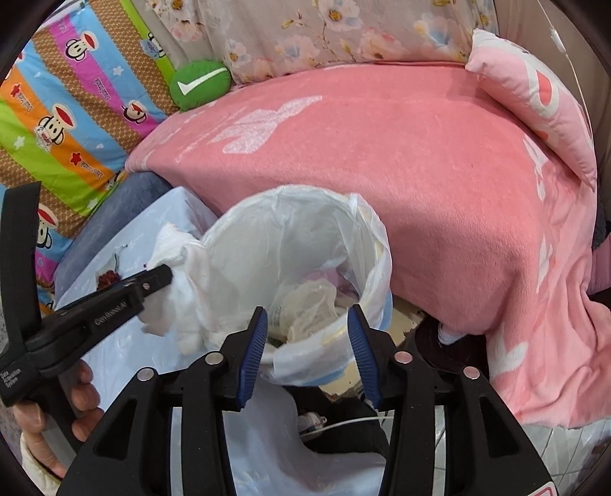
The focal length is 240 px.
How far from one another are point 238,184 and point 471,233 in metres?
0.39

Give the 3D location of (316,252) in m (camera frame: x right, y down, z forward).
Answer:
(0.017, -0.008, 0.429)

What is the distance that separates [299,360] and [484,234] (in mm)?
229

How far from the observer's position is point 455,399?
0.06m

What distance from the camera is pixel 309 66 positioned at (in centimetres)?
75.6

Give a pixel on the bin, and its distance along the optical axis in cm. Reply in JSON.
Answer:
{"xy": [290, 244], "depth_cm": 41.8}

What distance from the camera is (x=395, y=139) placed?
1.001ft

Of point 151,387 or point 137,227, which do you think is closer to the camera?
point 151,387

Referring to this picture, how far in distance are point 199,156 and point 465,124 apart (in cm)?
55.8

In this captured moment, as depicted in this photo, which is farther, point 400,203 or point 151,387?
point 400,203

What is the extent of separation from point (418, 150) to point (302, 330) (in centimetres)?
32.8

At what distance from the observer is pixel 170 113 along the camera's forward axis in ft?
3.21

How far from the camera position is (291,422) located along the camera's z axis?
265mm

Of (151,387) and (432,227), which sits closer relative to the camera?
(151,387)

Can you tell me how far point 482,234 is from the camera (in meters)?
0.20

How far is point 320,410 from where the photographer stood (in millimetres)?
405

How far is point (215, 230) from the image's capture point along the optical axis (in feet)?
1.09

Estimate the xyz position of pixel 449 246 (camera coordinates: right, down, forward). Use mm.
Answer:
(168, -12, 243)
